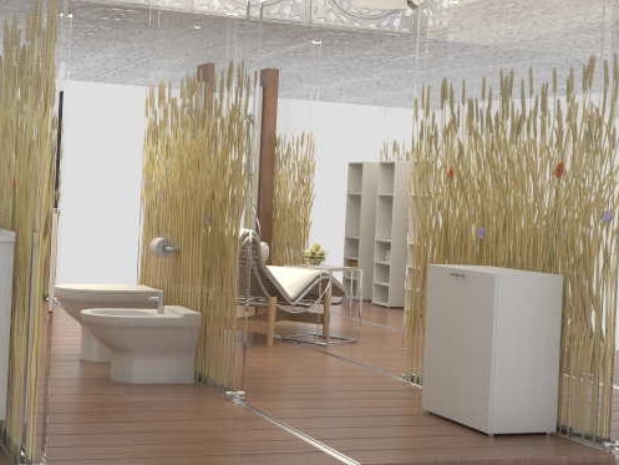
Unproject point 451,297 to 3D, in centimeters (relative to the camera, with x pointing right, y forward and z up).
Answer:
(67, 532, -31)

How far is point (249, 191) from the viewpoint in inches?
218

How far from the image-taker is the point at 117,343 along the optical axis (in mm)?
5793

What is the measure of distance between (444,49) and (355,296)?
611cm

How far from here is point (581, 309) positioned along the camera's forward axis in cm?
503

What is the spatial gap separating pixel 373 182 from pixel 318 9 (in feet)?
6.34

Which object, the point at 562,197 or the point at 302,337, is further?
the point at 302,337

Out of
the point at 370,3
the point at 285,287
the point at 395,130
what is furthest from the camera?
the point at 395,130

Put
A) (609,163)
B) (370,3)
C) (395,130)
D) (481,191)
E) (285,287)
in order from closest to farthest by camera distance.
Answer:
(609,163) → (481,191) → (285,287) → (370,3) → (395,130)

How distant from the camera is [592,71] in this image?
500cm

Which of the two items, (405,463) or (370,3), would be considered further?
(370,3)

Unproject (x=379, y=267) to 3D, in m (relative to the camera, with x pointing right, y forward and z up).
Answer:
(0.71, 11.46, -0.36)

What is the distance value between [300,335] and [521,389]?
11.0 ft

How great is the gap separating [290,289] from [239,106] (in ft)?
9.25

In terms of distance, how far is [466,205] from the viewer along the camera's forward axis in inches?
232

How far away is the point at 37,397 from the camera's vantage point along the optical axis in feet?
12.8

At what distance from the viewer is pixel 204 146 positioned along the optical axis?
5975 millimetres

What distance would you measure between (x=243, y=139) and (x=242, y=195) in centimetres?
29

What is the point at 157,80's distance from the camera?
6869 mm

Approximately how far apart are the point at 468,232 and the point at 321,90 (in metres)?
11.7

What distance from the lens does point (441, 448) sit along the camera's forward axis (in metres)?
4.74

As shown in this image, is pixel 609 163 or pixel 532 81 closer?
pixel 609 163

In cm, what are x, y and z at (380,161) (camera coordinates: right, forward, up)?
(72, 1139, 73)
